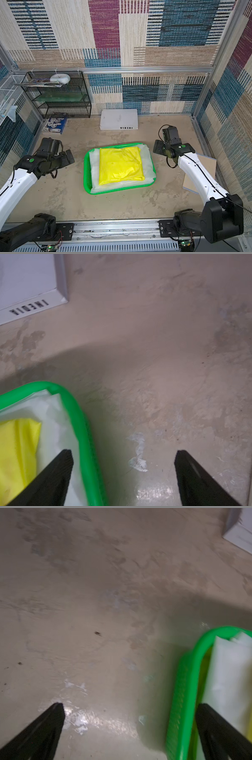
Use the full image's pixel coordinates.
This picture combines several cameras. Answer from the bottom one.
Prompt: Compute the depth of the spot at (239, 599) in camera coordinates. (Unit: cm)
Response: 29.7 cm from the camera.

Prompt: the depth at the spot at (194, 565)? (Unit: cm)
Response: Its depth is about 28.9 cm.

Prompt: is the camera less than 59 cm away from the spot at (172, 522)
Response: Yes.

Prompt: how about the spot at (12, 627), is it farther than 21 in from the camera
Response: No.

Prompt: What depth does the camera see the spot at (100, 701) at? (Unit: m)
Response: It's roughly 0.253 m from the lens.

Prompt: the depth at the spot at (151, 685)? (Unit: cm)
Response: 26.4 cm from the camera.

